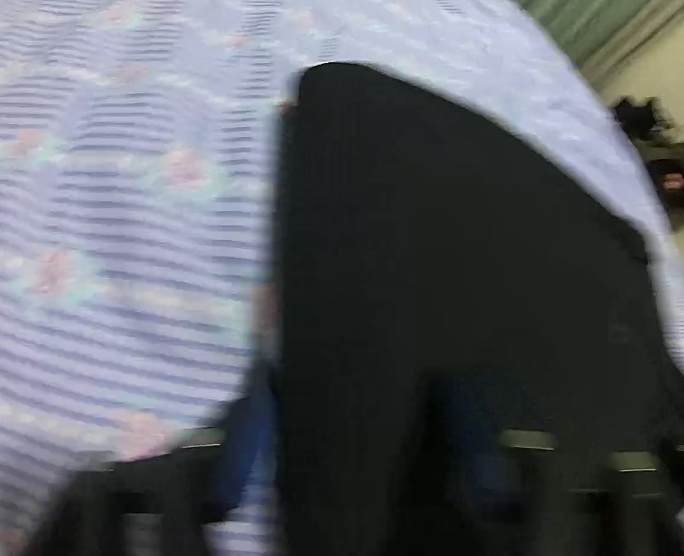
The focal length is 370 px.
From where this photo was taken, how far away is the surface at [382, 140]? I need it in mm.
188
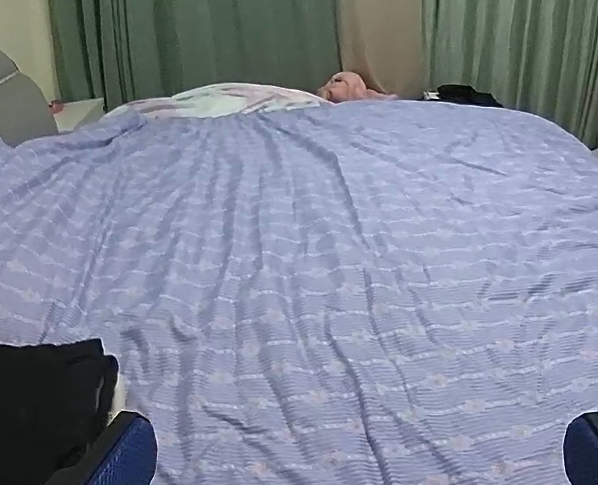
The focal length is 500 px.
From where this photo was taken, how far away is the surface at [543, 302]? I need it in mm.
748
